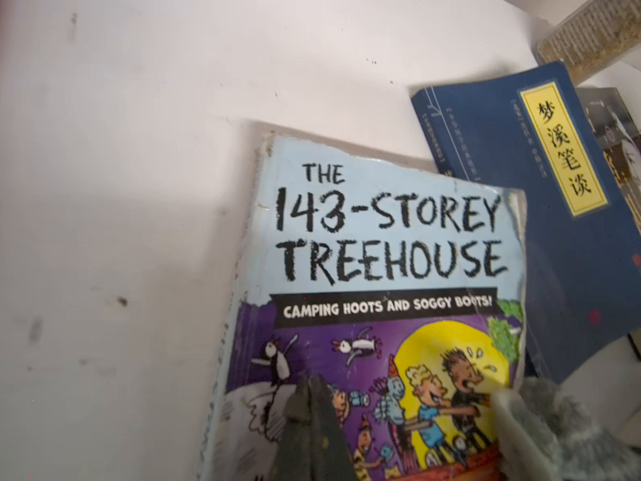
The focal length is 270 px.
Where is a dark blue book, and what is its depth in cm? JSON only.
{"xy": [507, 131], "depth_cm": 18.4}
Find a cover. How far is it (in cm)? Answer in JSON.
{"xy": [379, 291], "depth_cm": 12.3}
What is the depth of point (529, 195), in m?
0.18
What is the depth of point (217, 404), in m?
0.10
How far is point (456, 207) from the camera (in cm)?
14.1
